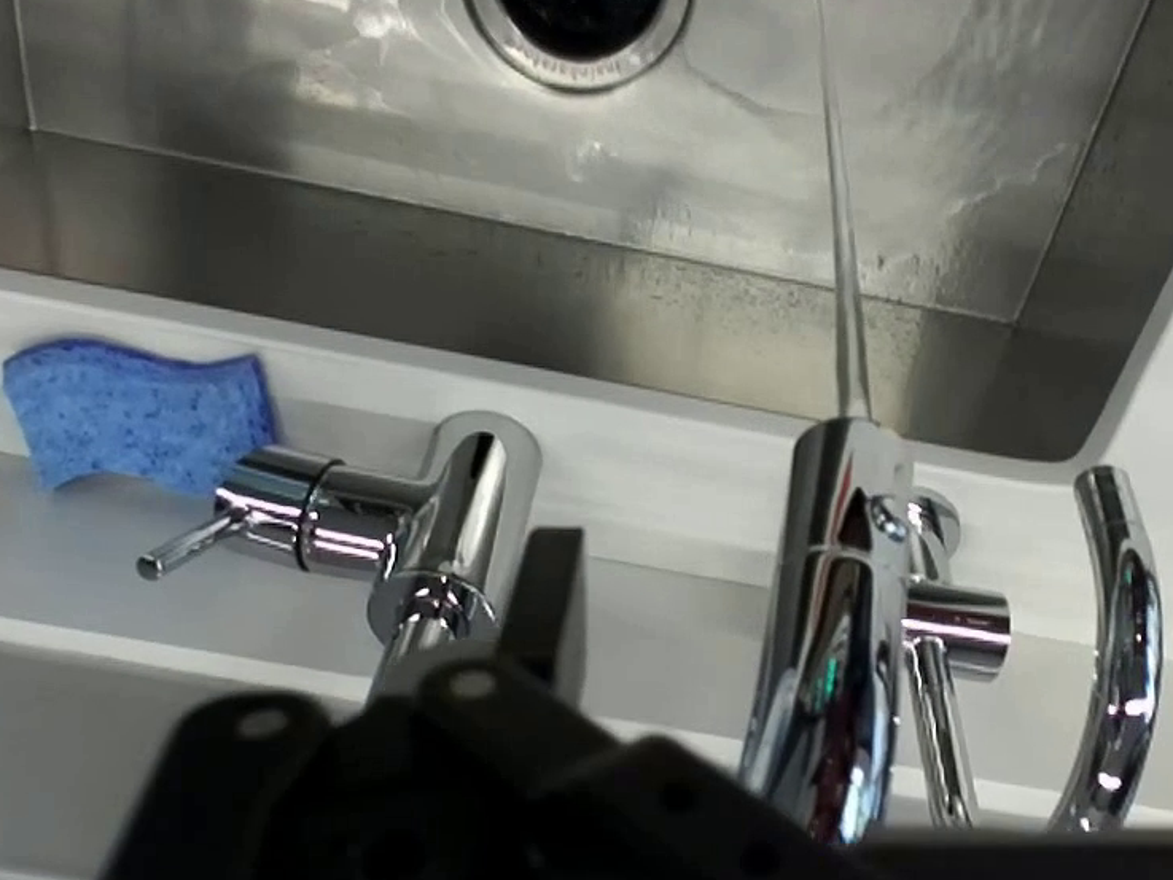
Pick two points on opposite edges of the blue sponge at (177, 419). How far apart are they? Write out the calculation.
Physical size ≈ 11.1 cm
Endpoints: (15, 411), (274, 424)
Apparent size = √((274 - 15)² + (424 - 411)²) = 259 px
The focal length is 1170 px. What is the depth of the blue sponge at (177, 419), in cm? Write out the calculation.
Distance from the camera = focal length · physical size / apparent size = 1170 · 11.1 / 259 = 50.1 cm
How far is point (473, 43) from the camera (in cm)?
62.2
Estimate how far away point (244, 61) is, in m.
0.633
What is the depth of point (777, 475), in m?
0.555
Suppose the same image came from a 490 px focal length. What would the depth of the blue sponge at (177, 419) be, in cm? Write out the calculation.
Distance from the camera = focal length · physical size / apparent size = 490 · 11.1 / 259 = 21.0 cm
